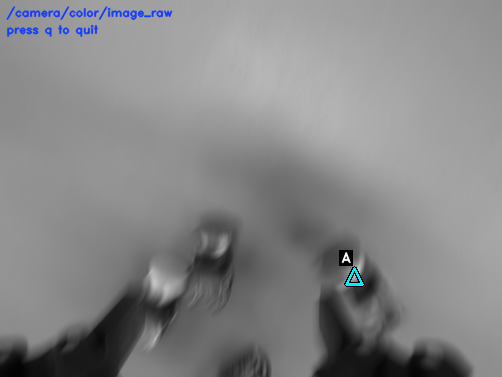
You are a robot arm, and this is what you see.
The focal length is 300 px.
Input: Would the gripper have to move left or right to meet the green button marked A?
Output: right
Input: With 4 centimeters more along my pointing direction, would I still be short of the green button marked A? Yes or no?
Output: yes
